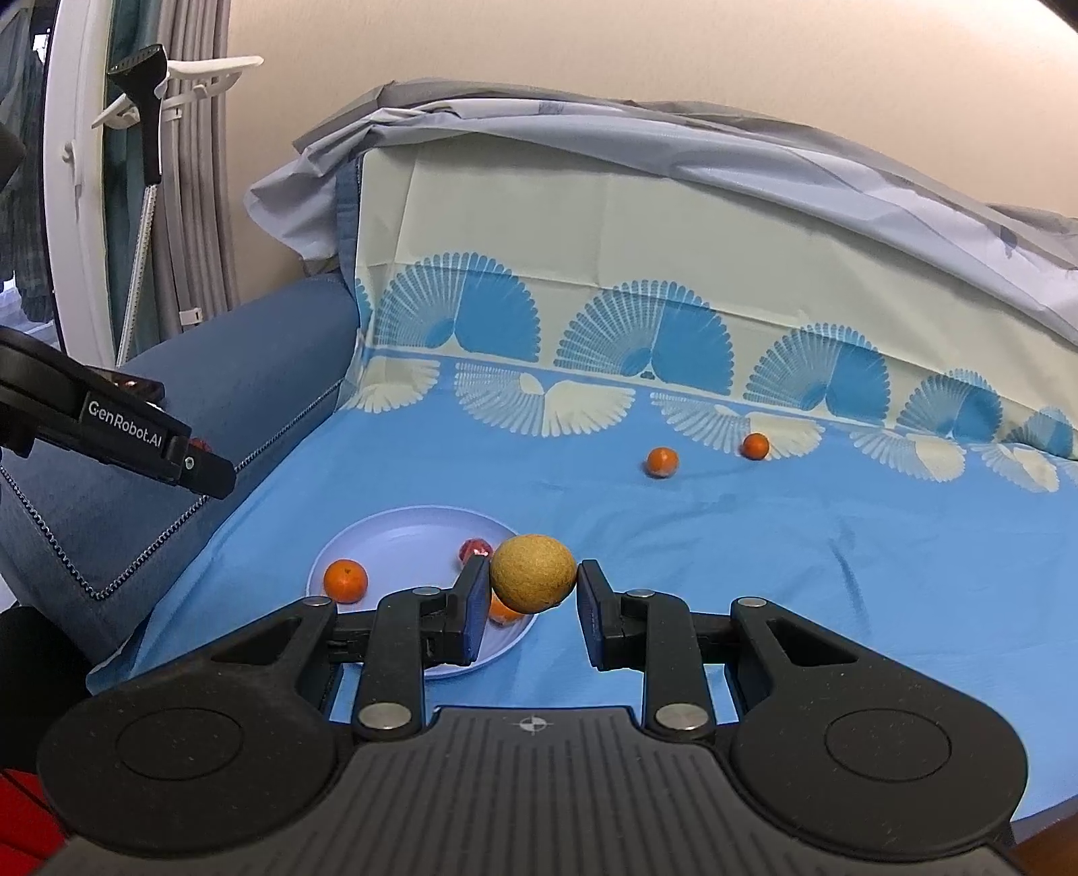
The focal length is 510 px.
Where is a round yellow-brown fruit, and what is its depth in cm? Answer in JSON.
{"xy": [533, 570], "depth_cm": 13.3}
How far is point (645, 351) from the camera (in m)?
0.74
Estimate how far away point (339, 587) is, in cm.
37.9
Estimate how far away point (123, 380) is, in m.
0.37
